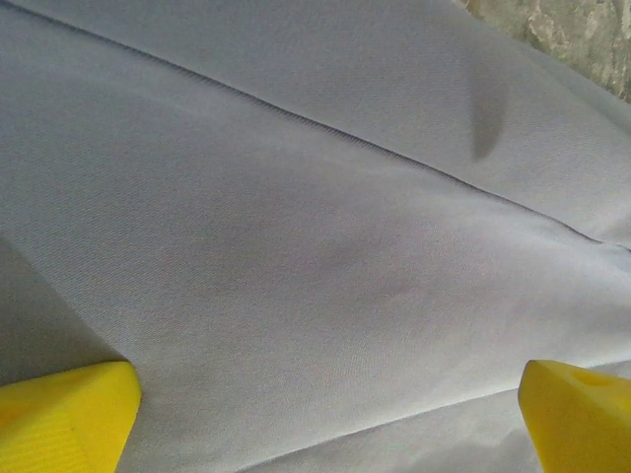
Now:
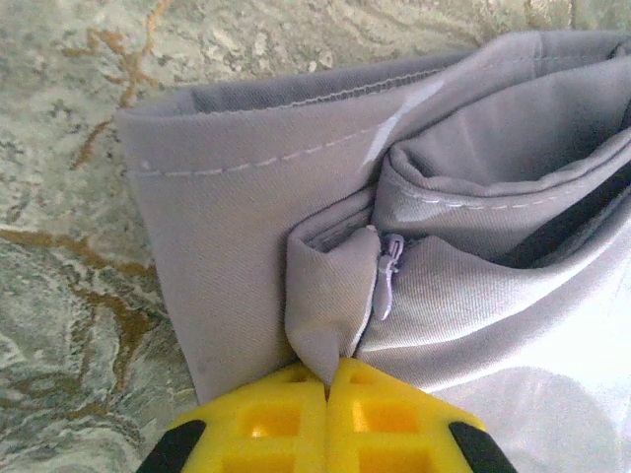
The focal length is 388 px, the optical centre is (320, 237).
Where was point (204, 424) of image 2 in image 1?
on the gripper
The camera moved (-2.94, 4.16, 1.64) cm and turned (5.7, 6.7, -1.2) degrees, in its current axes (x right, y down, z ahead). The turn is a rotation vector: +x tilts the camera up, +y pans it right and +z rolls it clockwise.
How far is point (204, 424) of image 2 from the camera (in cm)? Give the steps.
Match in image 1: it moves with the camera, so can't triangulate
Depth by eye ≈ 6.2 cm
